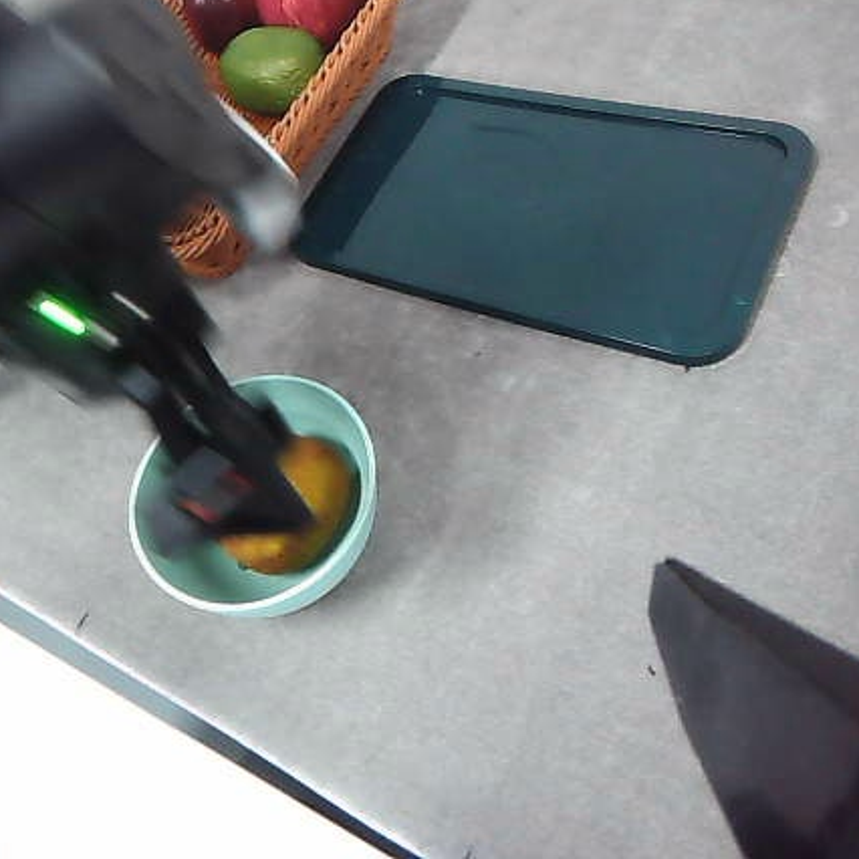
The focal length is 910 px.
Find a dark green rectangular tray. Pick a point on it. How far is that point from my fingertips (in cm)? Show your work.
Where the fingertips would meet: at (323, 590), depth ~ 12.3 cm
Dark green rectangular tray: at (563, 214), depth ~ 51.6 cm
Ahead = object depth - fingertip depth = 51.6 - 12.3 = 39.3 cm
Right of the fingertips ~ 13.9 cm
Down from the fingertips ~ -11.9 cm
Straight-line distance = sqrt(ahead**2 + right**2 + down**2) = sqrt(39.3**2 + 13.9**2 + (-11.9)**2) = 43.4 cm
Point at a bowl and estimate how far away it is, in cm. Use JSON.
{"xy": [220, 581], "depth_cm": 42.9}
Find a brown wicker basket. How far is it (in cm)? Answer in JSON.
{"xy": [321, 91], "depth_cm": 54.9}
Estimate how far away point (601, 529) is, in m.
0.416
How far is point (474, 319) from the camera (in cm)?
49.9
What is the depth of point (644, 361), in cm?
45.6
